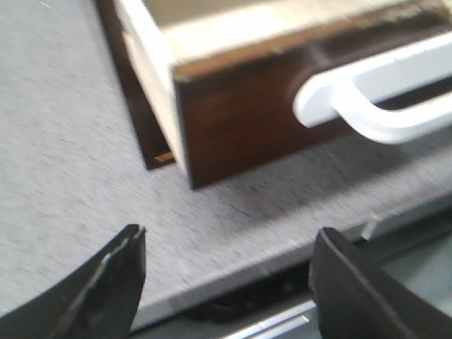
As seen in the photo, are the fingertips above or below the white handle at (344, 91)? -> below
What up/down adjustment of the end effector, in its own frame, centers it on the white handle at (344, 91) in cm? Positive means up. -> 3.4
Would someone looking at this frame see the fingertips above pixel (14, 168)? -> no
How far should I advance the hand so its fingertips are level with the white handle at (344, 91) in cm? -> 7.3
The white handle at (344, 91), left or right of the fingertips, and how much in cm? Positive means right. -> 5.3
